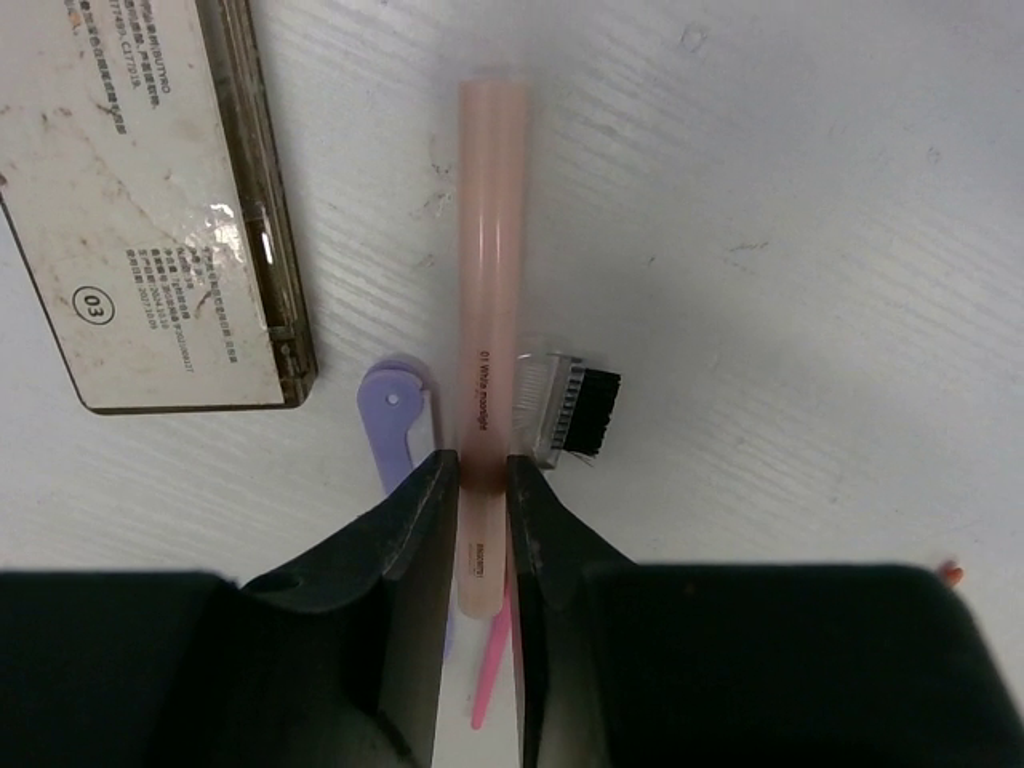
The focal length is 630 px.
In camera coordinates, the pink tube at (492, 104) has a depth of 11.8 cm.
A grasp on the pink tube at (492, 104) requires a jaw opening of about 1.2 cm.
